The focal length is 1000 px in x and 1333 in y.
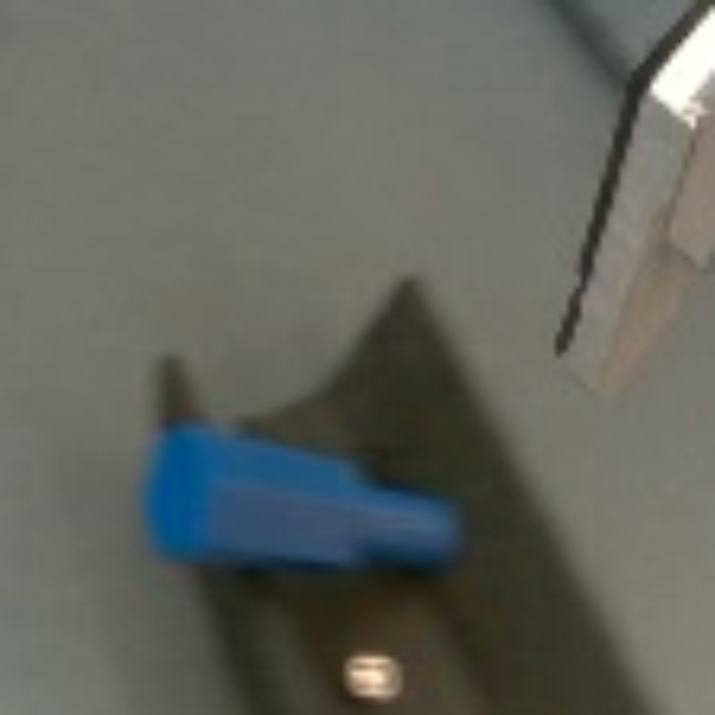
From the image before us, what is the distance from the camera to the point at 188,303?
0.339 meters

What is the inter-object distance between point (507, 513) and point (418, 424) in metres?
0.036

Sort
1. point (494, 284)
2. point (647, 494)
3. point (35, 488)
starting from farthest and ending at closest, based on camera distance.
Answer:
1. point (494, 284)
2. point (647, 494)
3. point (35, 488)

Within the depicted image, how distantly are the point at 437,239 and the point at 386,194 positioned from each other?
24 mm

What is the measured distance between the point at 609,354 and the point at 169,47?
1.003ft

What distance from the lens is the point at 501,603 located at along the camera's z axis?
28.0 centimetres

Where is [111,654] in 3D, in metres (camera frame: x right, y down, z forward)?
(-0.069, 0.062, 0.280)

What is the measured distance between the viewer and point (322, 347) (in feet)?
1.112

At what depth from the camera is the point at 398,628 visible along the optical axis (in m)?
0.289

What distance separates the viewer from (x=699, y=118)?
0.101 m

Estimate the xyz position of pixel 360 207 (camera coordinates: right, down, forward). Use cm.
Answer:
(0.1, -4.2, 37.1)

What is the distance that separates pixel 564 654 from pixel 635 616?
5.1 cm

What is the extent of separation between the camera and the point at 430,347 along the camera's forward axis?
300mm

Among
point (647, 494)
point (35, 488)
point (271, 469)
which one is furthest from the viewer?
point (647, 494)

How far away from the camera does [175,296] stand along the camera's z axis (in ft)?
1.113

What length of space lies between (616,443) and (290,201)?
5.17 inches

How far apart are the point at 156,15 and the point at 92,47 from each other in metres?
0.029

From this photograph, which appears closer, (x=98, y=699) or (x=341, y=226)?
(x=98, y=699)

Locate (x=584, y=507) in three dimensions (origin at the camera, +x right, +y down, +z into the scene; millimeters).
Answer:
(72, 36, 325)

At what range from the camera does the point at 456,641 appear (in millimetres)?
287

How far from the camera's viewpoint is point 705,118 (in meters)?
0.101

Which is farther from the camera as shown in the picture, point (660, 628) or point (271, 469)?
point (660, 628)
